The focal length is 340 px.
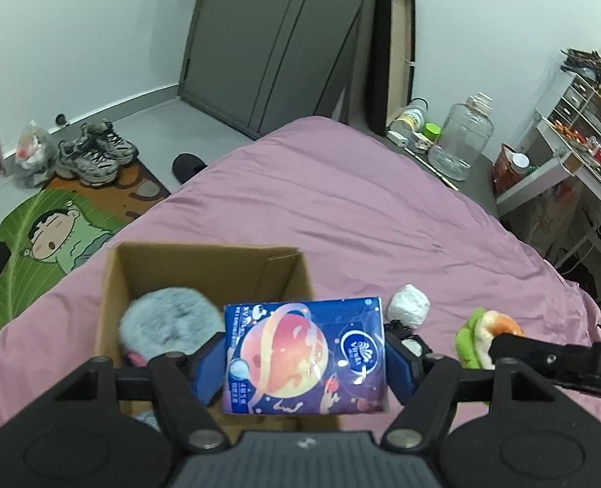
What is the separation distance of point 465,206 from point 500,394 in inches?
24.15

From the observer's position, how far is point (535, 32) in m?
0.698

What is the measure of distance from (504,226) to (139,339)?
1172 mm

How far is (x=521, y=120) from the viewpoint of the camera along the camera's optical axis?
88.5cm

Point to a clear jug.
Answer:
[464,133]

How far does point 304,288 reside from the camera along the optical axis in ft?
0.857

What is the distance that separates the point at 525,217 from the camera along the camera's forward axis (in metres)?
0.915

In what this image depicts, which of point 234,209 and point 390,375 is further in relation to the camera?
point 234,209

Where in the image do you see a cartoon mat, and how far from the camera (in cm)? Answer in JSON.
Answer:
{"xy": [41, 248], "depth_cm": 74.7}

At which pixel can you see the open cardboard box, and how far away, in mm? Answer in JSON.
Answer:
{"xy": [200, 265], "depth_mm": 265}

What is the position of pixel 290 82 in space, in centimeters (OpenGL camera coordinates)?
(-3.9, 63.1, -121.7)

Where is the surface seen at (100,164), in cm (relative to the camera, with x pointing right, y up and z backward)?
(-63.4, 25.9, -92.8)

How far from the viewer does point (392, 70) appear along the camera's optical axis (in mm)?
816

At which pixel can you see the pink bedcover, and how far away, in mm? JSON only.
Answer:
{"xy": [355, 211], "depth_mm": 488}

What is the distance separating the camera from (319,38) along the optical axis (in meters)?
1.068

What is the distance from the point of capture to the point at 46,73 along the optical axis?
0.791m

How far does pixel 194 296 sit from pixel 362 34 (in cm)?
67.7

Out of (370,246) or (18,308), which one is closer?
(370,246)

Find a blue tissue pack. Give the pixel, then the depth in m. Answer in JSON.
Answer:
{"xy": [305, 356], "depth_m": 0.125}

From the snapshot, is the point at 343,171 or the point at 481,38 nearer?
the point at 343,171

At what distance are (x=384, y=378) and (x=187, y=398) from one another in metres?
0.077

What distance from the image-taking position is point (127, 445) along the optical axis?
0.051 metres
